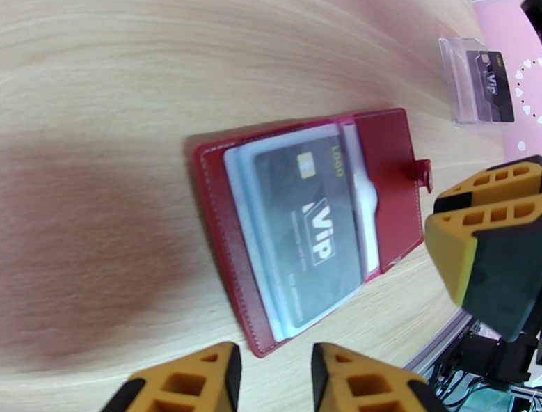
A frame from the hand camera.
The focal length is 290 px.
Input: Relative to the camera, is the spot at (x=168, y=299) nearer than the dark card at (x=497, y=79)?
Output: yes
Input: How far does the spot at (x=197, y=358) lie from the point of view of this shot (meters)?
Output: 0.07m
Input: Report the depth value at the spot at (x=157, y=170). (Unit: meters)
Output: 0.11m
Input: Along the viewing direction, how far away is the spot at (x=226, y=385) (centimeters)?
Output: 7cm
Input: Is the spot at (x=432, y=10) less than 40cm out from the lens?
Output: yes
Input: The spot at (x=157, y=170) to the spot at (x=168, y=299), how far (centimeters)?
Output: 5cm
